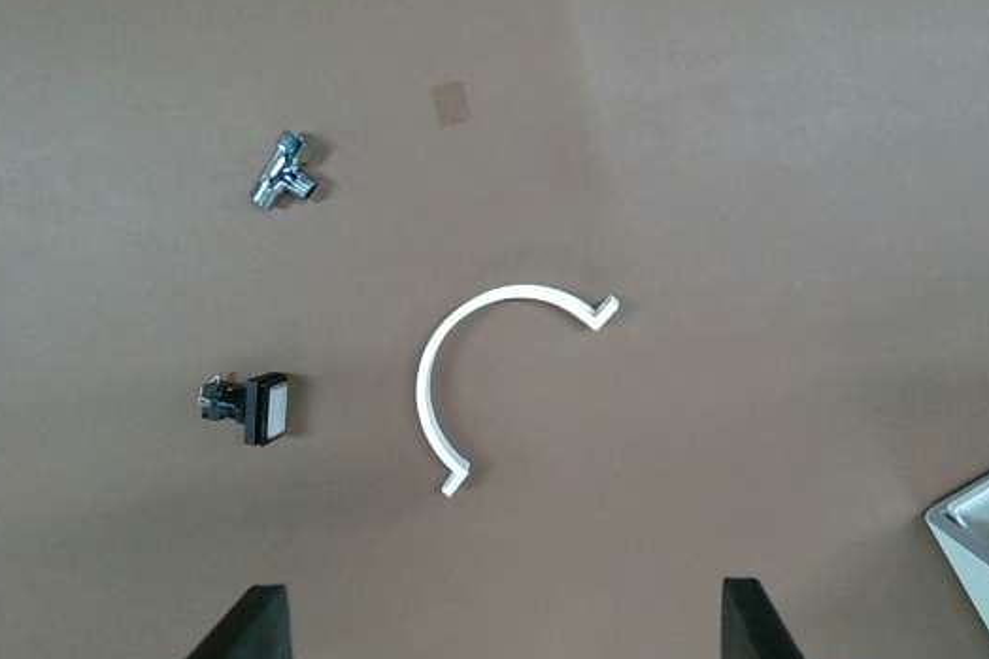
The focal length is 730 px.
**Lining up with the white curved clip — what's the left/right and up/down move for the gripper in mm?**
right by 41 mm and up by 31 mm

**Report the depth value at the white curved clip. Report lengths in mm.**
roughly 549 mm

